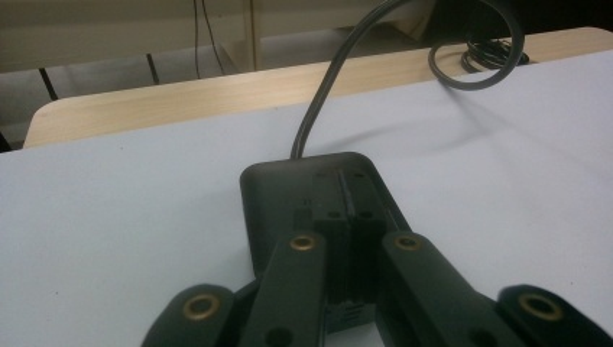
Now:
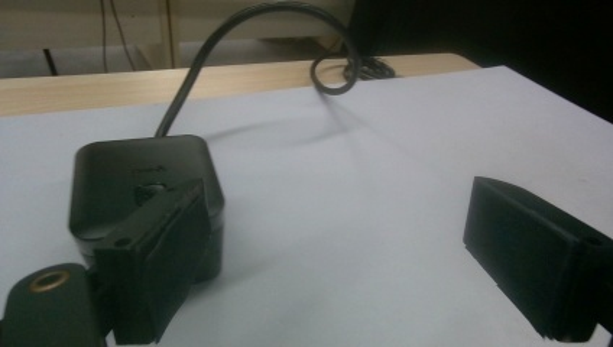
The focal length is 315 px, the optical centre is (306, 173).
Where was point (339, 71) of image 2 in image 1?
[454, 60]
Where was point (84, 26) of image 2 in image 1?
[179, 30]
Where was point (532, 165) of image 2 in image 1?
out of view
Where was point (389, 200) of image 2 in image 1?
[562, 222]
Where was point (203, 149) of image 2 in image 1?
[371, 170]
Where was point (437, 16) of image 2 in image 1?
out of view
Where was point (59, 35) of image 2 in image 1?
[160, 40]
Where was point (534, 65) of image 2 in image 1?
out of view
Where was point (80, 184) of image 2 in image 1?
[254, 215]
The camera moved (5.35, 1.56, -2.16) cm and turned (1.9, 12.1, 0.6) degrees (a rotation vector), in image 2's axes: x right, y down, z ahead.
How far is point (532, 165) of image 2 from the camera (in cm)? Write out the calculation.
Same point in image 1: out of view, so can't triangulate
Depth by eye ≈ 33.8 cm
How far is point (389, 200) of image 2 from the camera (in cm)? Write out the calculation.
Same point in image 1: (562, 222)
Lens distortion: small
Corrected for the turn = (562, 222) rotated by (-1.9, -12.1, -0.6) degrees = (468, 224)
Parallax in x = 468 − 389 = 79 px
Pixels from centre = 468 − 306 = 162 px
Depth = (focal length × move right − pixels from centre × move ahead) ÷ parallax = (315 × 5.35 − 162 × (-2.16)) ÷ 79 = (1685.25 − (-349.92)) ÷ 79 = 2035.17 ÷ 79 = 25.8 cm
